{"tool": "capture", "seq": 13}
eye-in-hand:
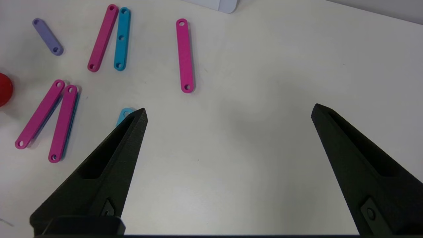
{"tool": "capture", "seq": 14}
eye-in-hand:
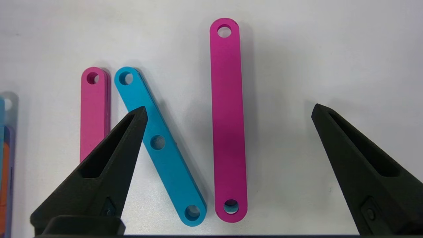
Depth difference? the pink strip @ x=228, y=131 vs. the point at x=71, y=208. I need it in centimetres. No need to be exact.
7
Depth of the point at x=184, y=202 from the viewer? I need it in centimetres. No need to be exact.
14
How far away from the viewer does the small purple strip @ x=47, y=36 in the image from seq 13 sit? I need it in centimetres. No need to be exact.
38
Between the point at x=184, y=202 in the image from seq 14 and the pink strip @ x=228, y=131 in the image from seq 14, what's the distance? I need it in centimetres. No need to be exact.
5
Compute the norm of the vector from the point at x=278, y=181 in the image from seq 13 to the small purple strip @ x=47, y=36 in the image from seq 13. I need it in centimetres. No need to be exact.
47
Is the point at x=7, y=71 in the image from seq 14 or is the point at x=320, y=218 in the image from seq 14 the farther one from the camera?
point at x=7, y=71 in the image from seq 14
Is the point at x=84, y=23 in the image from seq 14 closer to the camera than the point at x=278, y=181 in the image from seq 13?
Yes.
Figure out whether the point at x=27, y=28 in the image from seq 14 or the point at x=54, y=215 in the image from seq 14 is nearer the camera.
point at x=54, y=215 in the image from seq 14
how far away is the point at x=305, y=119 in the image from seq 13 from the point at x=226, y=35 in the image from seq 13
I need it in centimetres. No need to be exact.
19
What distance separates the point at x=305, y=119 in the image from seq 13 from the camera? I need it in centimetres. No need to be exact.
33
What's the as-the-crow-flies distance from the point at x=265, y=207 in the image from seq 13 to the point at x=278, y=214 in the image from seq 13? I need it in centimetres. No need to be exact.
2
